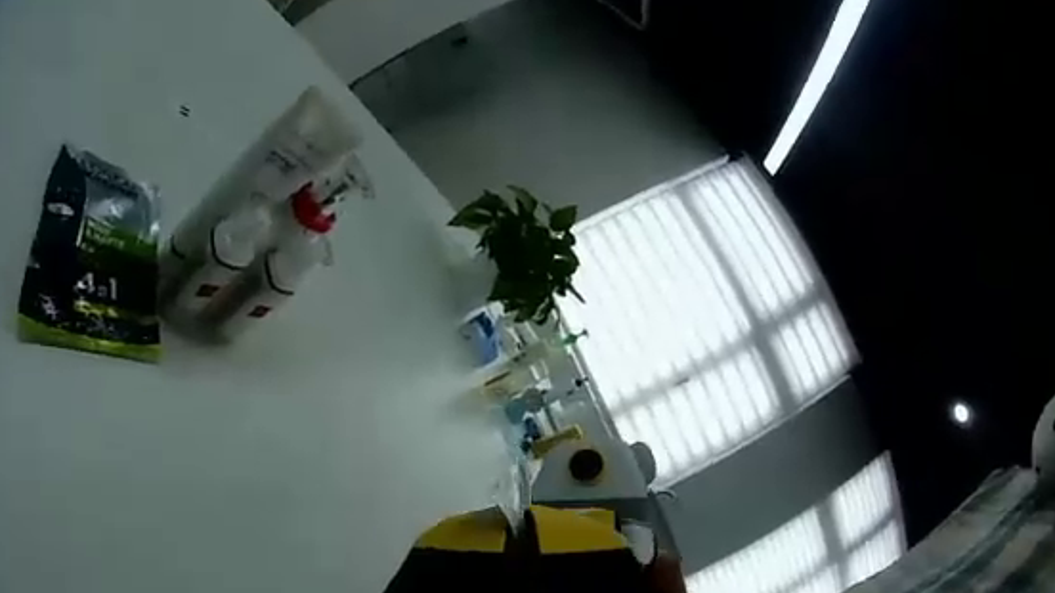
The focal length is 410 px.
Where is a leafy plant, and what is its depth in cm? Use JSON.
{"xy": [530, 249], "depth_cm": 98.7}
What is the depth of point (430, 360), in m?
0.676
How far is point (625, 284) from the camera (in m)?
2.395
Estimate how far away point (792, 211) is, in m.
2.237
